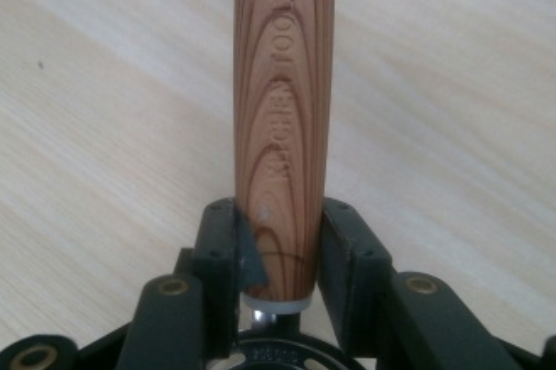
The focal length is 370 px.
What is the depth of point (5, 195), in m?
0.165
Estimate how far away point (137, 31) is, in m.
0.176
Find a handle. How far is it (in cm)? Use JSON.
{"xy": [283, 127], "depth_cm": 8.5}
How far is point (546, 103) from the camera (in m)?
0.159
